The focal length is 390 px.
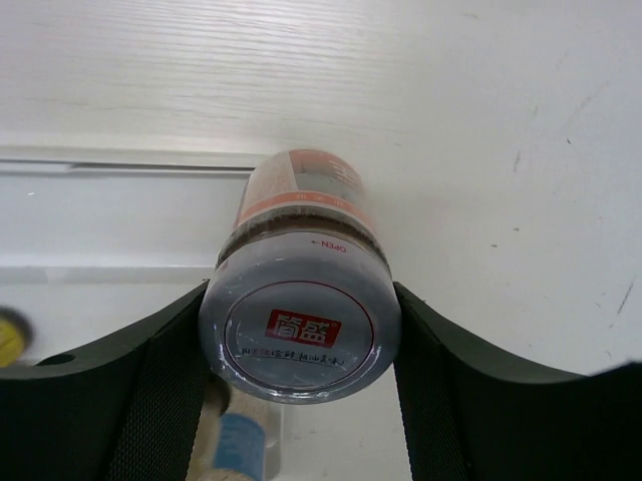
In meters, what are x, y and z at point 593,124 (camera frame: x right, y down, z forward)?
(0.210, -0.094, 0.299)

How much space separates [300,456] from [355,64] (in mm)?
348

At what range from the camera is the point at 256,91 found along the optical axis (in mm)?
271

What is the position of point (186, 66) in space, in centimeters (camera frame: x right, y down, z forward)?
(-9.1, -12.1, 26.2)

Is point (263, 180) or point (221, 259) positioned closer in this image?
point (221, 259)

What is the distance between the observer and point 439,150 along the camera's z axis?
296 millimetres

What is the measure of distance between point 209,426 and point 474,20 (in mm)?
301

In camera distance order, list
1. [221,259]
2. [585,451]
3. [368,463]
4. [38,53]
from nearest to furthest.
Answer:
[585,451]
[221,259]
[38,53]
[368,463]

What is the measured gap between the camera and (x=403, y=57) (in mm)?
273

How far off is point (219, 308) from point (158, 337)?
0.022 m

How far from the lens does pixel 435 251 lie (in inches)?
12.63

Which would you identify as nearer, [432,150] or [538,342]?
[432,150]

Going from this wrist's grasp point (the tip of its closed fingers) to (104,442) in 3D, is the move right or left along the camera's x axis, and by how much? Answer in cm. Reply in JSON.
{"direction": "left", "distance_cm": 3.3}

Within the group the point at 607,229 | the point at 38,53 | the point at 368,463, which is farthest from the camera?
the point at 368,463

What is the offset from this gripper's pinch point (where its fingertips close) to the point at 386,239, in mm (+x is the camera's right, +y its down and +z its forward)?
(59, -22, 165)

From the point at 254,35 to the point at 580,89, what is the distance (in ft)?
0.792

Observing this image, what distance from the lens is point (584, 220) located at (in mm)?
324

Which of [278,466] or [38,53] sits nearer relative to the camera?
[38,53]

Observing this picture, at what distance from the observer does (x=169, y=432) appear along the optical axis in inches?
3.84

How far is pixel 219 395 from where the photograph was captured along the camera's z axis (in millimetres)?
205

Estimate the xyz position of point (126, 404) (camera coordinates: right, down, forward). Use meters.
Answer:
(-0.038, 0.031, 0.077)

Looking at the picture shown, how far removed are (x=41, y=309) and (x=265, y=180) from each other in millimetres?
253

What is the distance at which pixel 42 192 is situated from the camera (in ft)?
0.891

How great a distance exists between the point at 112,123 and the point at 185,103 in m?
0.052

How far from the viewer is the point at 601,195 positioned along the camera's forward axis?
319 millimetres

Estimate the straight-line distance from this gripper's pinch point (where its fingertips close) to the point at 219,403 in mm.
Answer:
95

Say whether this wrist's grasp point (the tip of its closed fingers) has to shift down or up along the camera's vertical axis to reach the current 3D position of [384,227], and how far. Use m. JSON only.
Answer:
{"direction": "up", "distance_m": 0.031}
